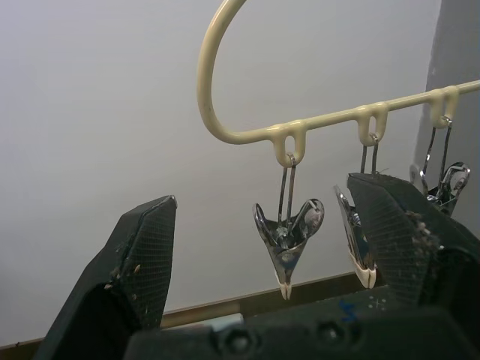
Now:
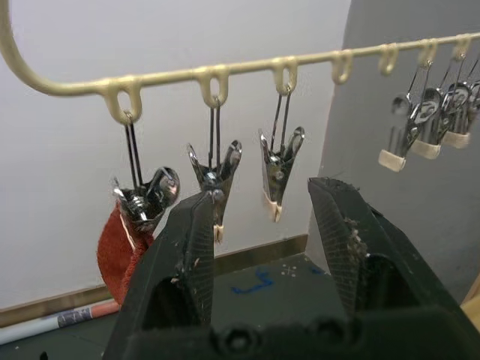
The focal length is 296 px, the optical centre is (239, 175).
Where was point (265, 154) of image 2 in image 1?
moved
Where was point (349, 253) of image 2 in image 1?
on the gripper
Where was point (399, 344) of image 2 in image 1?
on the gripper
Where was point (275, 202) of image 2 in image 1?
moved
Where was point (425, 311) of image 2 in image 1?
on the gripper
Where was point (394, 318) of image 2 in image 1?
on the gripper
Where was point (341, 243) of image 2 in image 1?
on the gripper
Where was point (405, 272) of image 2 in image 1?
on the gripper
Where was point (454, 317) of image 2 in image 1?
on the gripper
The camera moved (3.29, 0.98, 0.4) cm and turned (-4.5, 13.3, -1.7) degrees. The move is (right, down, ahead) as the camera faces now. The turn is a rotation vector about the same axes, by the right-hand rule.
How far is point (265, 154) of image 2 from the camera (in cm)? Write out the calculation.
Match in image 1: it moved, so can't triangulate
Depth by eye ≈ 17.6 cm
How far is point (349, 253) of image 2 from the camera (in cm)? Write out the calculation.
Match in image 1: it moves with the camera, so can't triangulate
Depth by eye ≈ 7.0 cm
